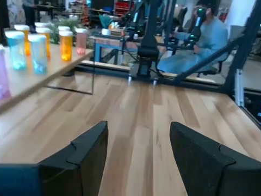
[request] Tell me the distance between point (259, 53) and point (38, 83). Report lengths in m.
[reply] Around 5.460 m, point to point.
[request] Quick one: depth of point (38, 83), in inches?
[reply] Depth: 10.7 in.
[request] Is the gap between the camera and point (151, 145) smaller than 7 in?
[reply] no
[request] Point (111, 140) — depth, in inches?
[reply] Depth: 15.7 in.
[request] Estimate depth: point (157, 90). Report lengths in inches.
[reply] Depth: 27.5 in.
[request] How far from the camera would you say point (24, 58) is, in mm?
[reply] Its depth is about 314 mm.
